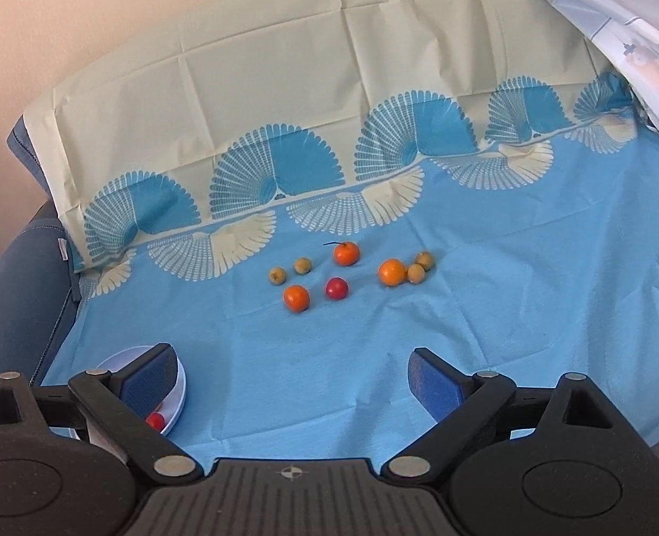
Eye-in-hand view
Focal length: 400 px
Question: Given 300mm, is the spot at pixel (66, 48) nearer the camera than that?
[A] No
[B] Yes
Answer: A

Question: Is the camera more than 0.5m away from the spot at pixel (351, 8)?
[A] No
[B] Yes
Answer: B

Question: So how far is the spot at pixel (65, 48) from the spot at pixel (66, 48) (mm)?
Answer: 3mm.

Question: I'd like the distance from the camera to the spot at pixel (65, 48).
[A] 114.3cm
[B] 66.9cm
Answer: B

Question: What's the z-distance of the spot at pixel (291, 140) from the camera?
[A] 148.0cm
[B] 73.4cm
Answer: B

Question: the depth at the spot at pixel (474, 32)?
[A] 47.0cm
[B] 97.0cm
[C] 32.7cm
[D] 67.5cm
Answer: D

